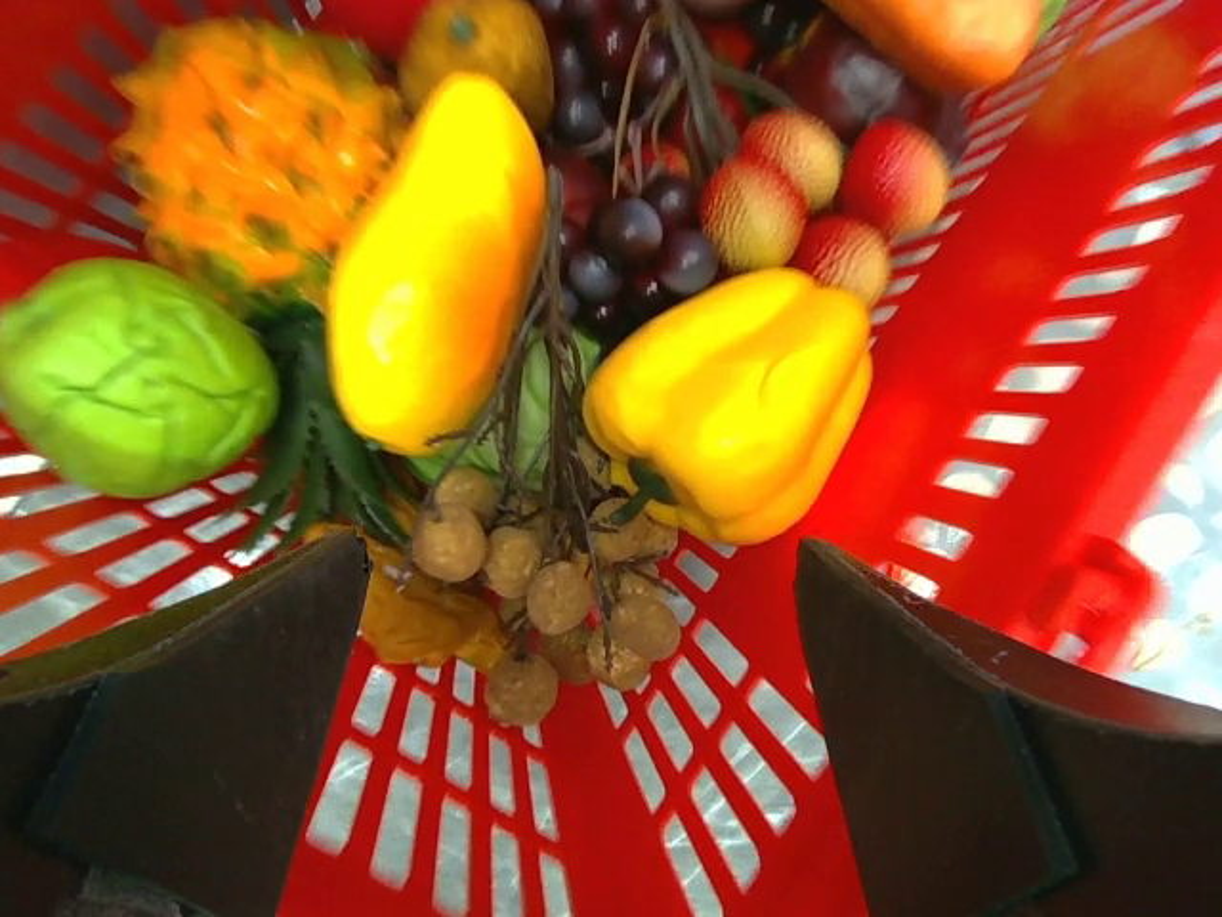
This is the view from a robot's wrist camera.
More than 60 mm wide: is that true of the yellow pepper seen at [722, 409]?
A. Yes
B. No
A
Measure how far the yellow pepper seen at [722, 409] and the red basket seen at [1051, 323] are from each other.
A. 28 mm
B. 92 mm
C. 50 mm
B
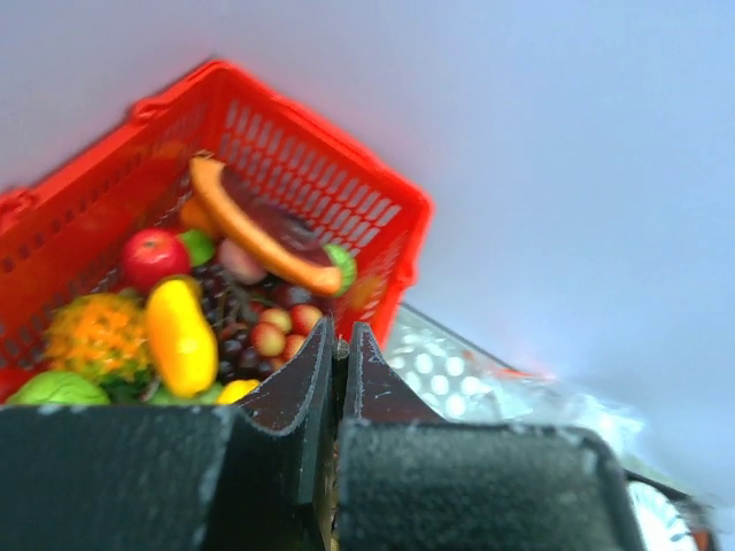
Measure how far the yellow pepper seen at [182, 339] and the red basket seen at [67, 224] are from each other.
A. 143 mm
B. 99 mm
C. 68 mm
A
